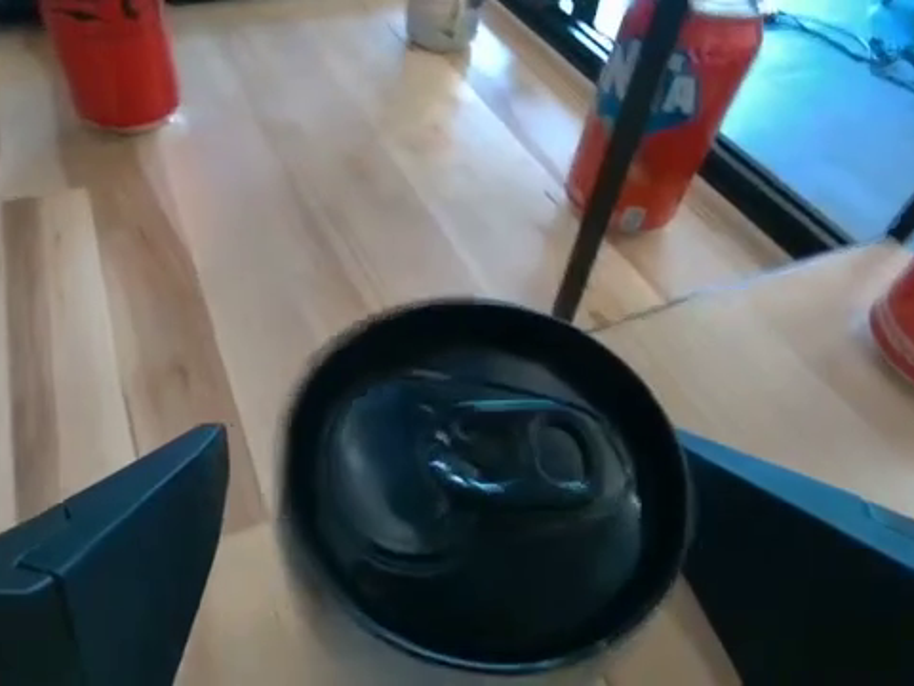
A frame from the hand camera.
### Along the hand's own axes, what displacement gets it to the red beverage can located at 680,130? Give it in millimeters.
128 right, 48 up, 221 forward

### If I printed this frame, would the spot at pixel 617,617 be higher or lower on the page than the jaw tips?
lower

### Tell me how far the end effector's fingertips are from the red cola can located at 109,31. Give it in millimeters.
334

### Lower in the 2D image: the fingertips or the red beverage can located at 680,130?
the fingertips

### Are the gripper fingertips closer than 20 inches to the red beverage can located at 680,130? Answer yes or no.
yes

